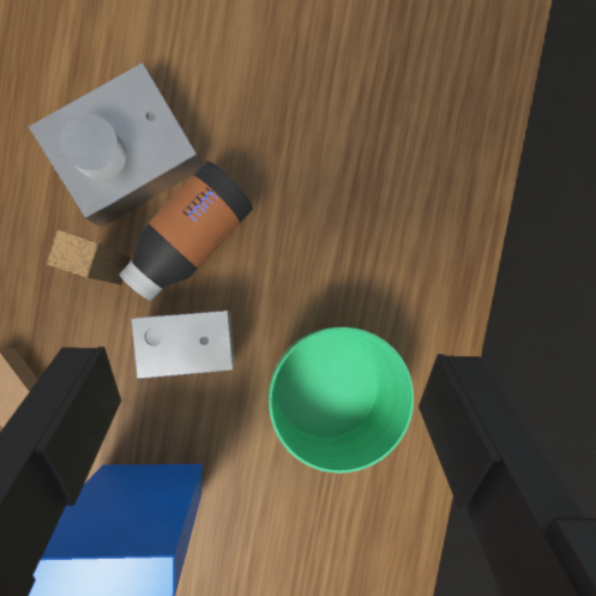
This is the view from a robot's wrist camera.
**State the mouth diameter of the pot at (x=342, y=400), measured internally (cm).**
10.1

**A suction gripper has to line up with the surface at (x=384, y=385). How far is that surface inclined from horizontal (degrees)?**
78

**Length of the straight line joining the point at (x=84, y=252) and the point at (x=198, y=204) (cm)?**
8.1

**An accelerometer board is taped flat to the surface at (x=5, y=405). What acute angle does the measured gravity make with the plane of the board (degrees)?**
90

